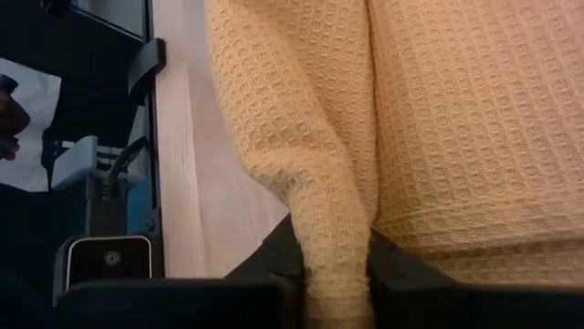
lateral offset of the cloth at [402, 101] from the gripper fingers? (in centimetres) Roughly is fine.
Right: 3 cm
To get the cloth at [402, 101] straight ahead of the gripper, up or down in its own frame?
Up
